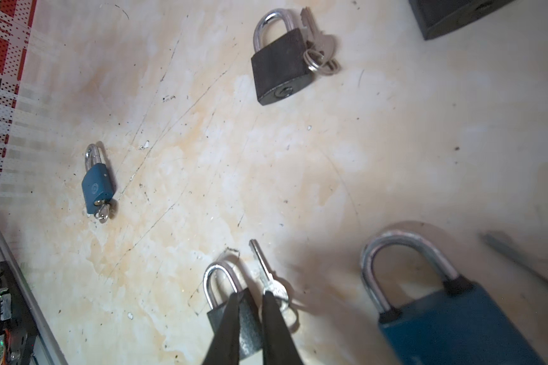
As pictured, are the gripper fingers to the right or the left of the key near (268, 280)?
Left.
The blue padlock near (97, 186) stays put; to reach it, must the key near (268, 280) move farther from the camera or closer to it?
Farther.
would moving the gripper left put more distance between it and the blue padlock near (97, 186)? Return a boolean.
False
